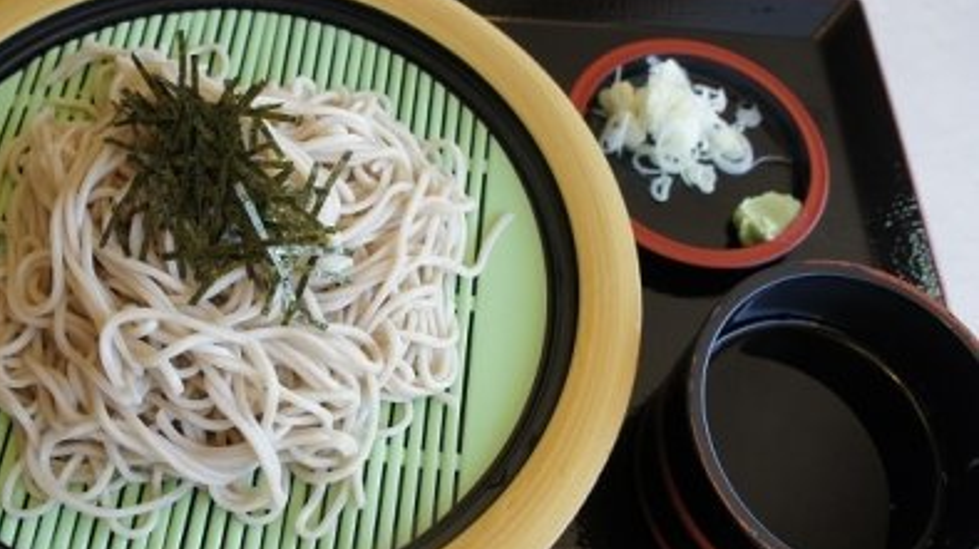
Tell me which of the small round dish at (769, 137) and the slatted draining mat is more distant from the lens.
small round dish
depth of the zaru soba noodle
Give it in centimeters. Digits only.
36.5
Can you estimate how wide the small round dish at (769, 137) actually is? Give it in centimeters. Digits only.
8.3
